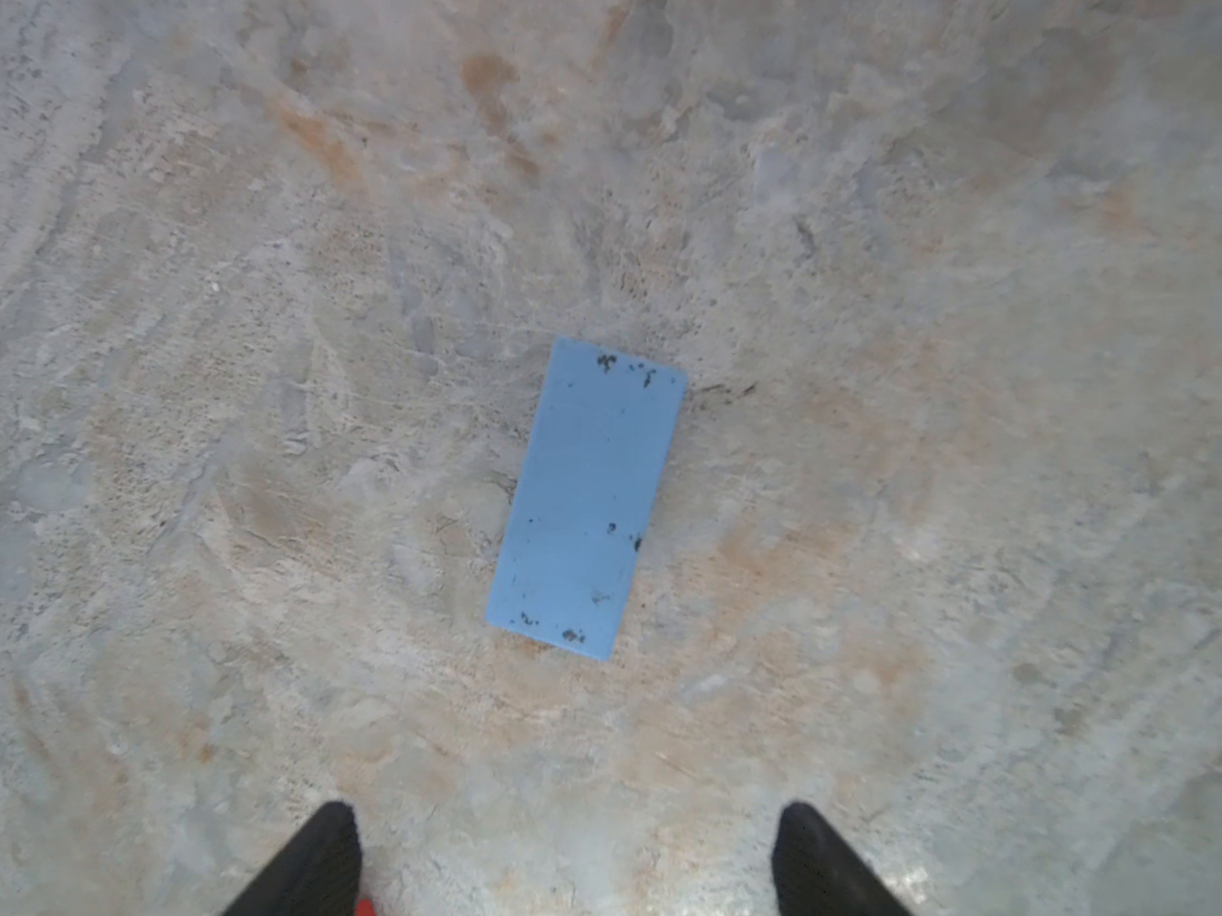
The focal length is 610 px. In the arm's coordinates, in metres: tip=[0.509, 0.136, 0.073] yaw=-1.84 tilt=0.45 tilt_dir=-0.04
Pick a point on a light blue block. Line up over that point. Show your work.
Light blue block: pixel (590, 494)
Going straight down, the gripper lands at: (601, 702)
Error right in the image: about -0.002 m
Error up in the image: about 0.048 m
Image right, in the arm's axes = (cos(yaw), sin(yaw)) = (cos(-1.84), sin(-1.84)) = (-0.266, -0.964)
Image up, in the arm's axes = (-sin(yaw), cos(yaw)) = (0.964, -0.266)
Move = error right * image right + error up * image up = -0.002 * (-0.266, -0.964) + 0.048 * (0.964, -0.266) = (0.047, -0.011) m
Target = tip + move = (0.509, 0.136) + (0.047, -0.011) = (0.556, 0.125) m
Distance to move = sqrt(0.047^2 + (-0.011)^2) = 0.048 m
Lined up before the move (within 0.02 m)? 0.048 >= 0.02, so no
